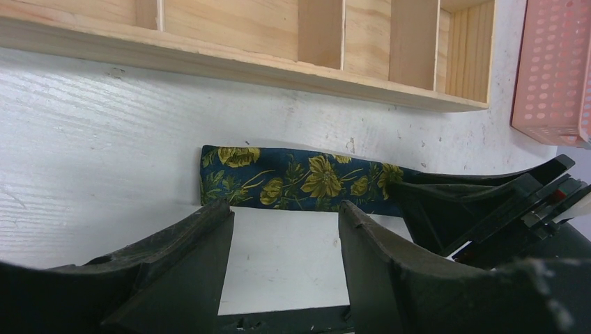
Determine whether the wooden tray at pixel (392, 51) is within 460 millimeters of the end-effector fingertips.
Yes
